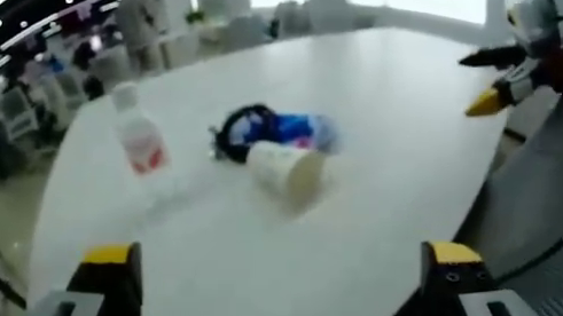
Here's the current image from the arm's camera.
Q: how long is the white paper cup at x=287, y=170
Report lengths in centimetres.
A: Approximately 9.8 cm.
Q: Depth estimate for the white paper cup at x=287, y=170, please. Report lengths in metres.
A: Approximately 0.279 m.
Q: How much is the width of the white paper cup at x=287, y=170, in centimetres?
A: Approximately 6.2 cm.
